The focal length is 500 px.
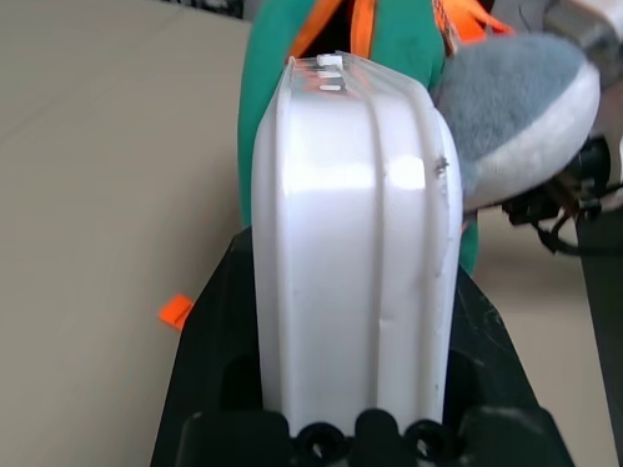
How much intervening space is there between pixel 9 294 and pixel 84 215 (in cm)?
9.4

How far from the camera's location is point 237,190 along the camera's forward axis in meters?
0.470

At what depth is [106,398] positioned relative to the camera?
29.7 centimetres

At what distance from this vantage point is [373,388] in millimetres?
75

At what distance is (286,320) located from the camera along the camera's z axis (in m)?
0.072

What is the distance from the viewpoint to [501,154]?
0.208 metres

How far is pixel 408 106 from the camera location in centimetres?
7.6

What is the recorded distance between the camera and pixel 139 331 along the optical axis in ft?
1.100

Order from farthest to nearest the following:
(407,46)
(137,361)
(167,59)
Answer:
(167,59)
(137,361)
(407,46)

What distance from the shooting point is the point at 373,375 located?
7.5 centimetres

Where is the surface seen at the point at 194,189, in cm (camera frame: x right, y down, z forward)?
(-11.0, -4.2, 45.7)

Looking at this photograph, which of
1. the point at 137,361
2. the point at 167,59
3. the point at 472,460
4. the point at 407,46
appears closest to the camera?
the point at 472,460

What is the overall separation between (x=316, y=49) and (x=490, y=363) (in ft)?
0.634

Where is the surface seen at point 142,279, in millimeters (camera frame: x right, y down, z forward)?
(-127, 34, 369)

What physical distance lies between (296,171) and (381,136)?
0.014 metres

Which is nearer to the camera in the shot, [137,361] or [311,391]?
[311,391]

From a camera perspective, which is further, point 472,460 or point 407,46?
point 407,46

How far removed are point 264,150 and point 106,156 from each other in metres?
0.442

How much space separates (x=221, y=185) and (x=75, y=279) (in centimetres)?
16.4

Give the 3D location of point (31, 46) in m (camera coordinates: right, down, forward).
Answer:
(-0.351, -0.235, 0.596)

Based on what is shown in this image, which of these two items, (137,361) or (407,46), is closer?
(407,46)

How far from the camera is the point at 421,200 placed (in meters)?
0.070

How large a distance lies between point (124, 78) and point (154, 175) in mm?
197
